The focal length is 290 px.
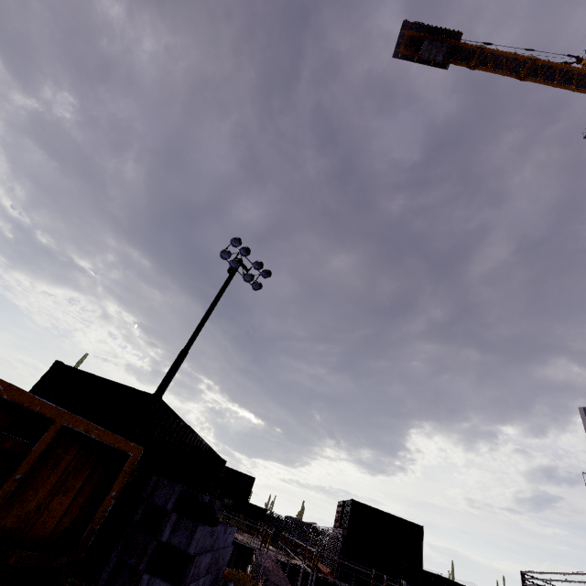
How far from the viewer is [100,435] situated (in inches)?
119

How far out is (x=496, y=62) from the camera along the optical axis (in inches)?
1283

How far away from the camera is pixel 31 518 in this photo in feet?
8.45

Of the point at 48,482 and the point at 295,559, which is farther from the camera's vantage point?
the point at 295,559

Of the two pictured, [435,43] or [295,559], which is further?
[435,43]

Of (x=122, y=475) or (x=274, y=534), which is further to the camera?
(x=274, y=534)

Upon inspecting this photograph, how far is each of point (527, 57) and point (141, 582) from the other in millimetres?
48643

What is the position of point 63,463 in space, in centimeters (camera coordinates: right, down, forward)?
(-219, 163, 280)

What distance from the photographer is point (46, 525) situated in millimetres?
2664

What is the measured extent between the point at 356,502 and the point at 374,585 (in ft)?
16.7

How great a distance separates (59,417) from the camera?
2727mm

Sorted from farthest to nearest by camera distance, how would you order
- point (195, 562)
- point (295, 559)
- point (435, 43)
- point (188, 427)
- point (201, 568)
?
1. point (435, 43)
2. point (295, 559)
3. point (188, 427)
4. point (201, 568)
5. point (195, 562)

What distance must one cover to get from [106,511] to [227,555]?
600cm

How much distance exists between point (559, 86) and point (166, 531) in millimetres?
49744

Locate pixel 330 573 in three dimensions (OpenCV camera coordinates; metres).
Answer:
(2.37, 17.54, 18.31)

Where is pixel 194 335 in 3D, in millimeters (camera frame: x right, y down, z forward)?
(-4273, 1848, 12719)

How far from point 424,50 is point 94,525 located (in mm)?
44256

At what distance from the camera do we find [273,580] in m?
10.5

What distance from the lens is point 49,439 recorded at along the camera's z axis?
2664 mm

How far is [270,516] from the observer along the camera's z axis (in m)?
36.5

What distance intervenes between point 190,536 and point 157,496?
866mm

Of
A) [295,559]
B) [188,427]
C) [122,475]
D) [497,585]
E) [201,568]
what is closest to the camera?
[122,475]

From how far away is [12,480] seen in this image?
2434 mm
